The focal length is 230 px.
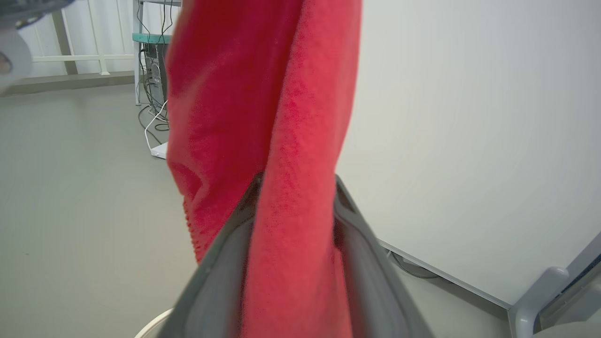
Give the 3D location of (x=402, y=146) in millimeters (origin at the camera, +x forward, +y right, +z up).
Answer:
(590, 267, 54)

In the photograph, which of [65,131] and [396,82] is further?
[65,131]

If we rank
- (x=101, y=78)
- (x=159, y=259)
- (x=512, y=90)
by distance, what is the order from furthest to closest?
(x=101, y=78), (x=159, y=259), (x=512, y=90)

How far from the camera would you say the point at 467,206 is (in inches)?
21.60

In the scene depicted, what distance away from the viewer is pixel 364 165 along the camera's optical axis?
2.191 feet

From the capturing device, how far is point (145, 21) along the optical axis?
137.6 centimetres

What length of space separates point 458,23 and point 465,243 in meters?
0.518

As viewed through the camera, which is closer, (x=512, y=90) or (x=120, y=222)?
(x=512, y=90)

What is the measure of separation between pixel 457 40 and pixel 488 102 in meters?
0.142

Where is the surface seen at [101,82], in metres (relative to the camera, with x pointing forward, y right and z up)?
(2.087, -1.854, 0.803)

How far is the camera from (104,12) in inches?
62.55

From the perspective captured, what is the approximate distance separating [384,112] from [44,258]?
39.61 inches

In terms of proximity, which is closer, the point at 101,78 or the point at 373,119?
the point at 373,119

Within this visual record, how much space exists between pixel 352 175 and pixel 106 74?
259.5 centimetres

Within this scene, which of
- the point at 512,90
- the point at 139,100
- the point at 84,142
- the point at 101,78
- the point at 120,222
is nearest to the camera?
the point at 512,90

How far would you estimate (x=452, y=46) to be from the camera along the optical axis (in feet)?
1.523

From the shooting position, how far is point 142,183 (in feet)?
3.075

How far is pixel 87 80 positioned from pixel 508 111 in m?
2.886

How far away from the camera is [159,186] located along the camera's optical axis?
3.080 ft

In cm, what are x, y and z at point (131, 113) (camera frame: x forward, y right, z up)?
(158.6, -117.6, 37.9)

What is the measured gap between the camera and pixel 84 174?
36.97 inches

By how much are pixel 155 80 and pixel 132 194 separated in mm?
1073

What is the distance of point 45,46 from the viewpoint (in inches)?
56.44
